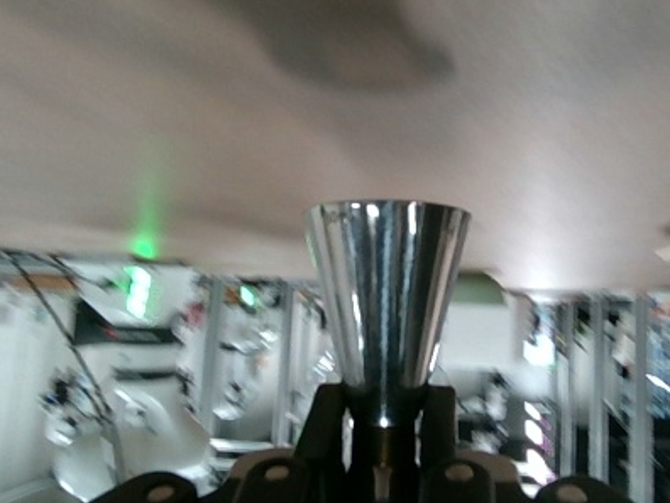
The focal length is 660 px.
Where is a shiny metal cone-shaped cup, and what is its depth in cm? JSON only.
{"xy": [388, 256], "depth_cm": 14.4}
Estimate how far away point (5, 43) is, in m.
0.14
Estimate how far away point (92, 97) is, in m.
0.18
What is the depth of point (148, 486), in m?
0.11
